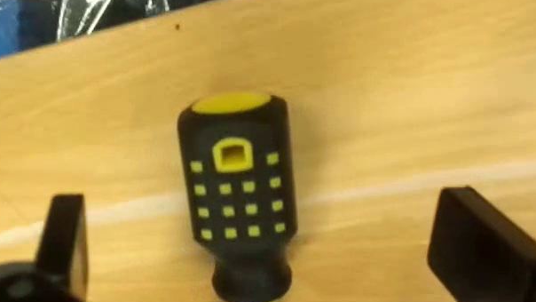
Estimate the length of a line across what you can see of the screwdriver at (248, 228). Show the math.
True size ≈ 3.1 cm
Opposite edges: (192, 233), (297, 224)
Size in pixels = √((297 − 192)² + (233 − 224)²) = 105 px
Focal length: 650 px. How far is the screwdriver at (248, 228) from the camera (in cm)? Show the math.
Depth = focal length × true size / size in pixels = 650 × 3.1 / 105 = 19.2 cm
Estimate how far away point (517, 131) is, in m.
0.20
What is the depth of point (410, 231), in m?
0.21
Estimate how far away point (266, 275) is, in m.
0.20
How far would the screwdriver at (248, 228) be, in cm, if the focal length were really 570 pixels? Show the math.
Depth = focal length × true size / size in pixels = 570 × 3.1 / 105 = 16.8 cm
